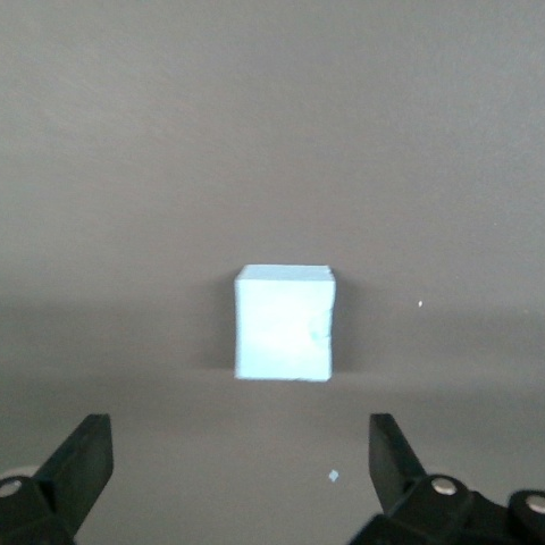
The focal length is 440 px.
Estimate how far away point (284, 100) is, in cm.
30.0
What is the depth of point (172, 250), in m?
0.322
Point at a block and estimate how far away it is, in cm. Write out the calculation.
Position in the image: (283, 323)
Opposite edges: (235, 323), (332, 323)
Apparent size = 332 - 235 = 97 px
Physical size ≈ 5.7 cm
Distance = focal length × physical size / apparent size = 440 × 5.7 / 97 = 25.9 cm
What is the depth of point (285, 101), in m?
0.300
